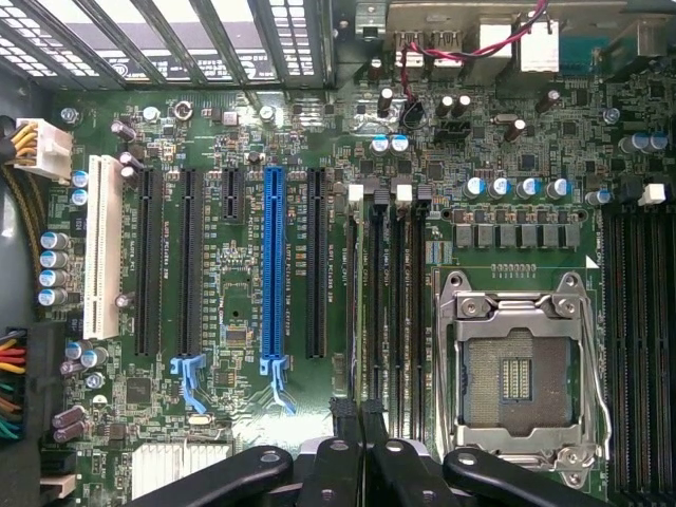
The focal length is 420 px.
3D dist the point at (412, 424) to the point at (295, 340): 0.070 m
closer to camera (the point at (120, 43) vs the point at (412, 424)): The point at (120, 43)
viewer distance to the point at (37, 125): 0.188 m
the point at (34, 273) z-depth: 0.204 m
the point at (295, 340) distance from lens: 0.205 m
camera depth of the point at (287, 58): 0.183 m
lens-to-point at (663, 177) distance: 0.207 m
